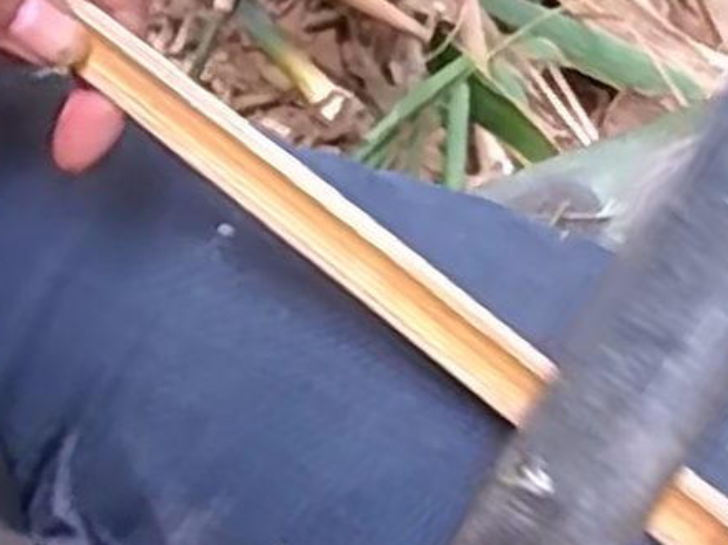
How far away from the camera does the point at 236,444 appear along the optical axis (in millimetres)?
371

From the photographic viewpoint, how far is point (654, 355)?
0.304 metres

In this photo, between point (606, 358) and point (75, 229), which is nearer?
point (606, 358)

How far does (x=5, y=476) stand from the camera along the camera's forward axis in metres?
0.393

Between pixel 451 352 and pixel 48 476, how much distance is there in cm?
13.8

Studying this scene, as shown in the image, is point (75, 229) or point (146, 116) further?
point (75, 229)

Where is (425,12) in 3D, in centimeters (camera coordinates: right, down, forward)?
(3.4, -14.2, 71.7)

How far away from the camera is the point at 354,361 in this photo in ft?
1.186

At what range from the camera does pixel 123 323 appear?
1.254 feet

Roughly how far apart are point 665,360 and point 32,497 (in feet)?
0.645

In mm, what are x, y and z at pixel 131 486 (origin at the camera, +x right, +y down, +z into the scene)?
(-68, 63, 388)

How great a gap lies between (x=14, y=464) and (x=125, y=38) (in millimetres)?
139

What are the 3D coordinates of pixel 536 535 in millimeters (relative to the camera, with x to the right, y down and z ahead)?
(41, 63, 307)

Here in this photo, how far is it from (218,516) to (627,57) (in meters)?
0.552

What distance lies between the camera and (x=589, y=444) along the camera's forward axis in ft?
1.003

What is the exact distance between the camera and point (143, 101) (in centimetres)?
32.7

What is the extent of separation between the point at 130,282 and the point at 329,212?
0.088m

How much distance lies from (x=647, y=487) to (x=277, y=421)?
0.354 feet

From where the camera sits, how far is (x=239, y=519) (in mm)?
376

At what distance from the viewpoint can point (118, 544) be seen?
1.303 ft

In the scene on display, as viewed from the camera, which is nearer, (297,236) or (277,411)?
(297,236)
